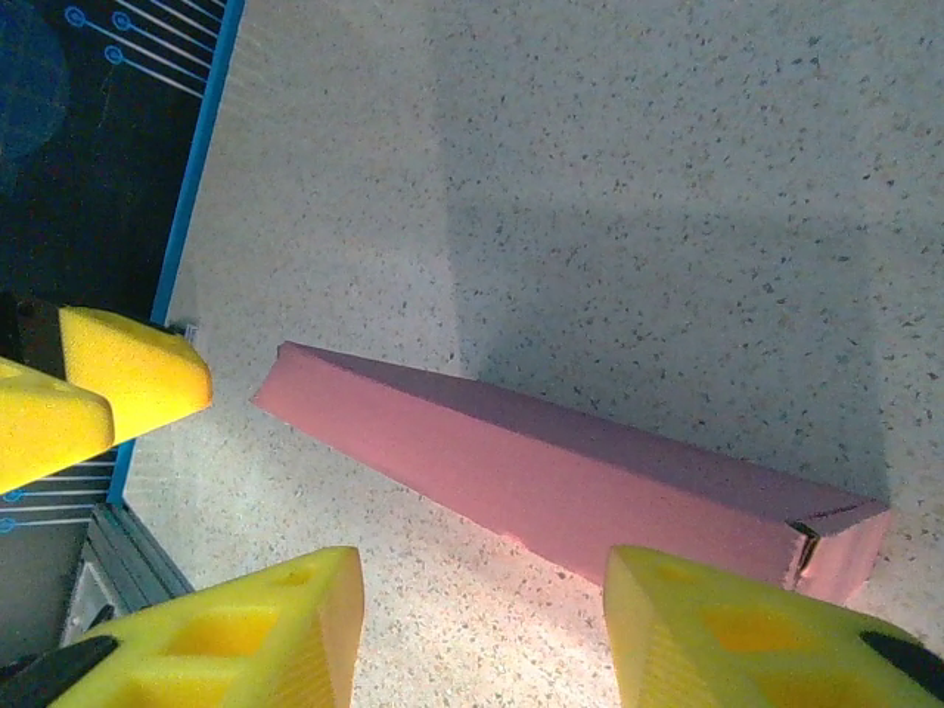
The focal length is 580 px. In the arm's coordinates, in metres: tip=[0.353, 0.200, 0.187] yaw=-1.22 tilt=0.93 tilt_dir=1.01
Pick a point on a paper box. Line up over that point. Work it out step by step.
Paper box: pixel (577, 466)
Where the gripper would land: (769, 525)
Gap right in the image ≈ -0.010 m
Gap up in the image ≈ 0.020 m
Image right, in the arm's axes = (cos(yaw), sin(yaw)) = (cos(-1.22), sin(-1.22)) = (0.344, -0.939)
Image up, in the arm's axes = (-sin(yaw), cos(yaw)) = (0.939, 0.344)
Move = gap right · image right + gap up · image up = -0.010 · (0.344, -0.939) + 0.020 · (0.939, 0.344) = (0.015, 0.016) m
Target = tip + move = (0.353, 0.200) + (0.015, 0.016) = (0.368, 0.216) m
Length of the move = √(0.015² + 0.016²) = 0.022 m
Already lined up (within 0.02 m)? 0.022 ≥ 0.02, so no
